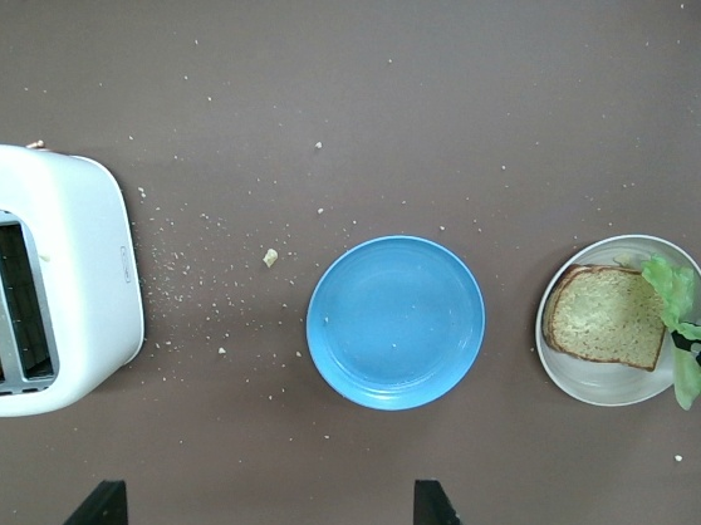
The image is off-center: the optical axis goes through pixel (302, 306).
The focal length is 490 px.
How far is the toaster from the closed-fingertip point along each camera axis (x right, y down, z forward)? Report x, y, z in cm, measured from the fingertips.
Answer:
(-19.1, -13.4, 20.8)
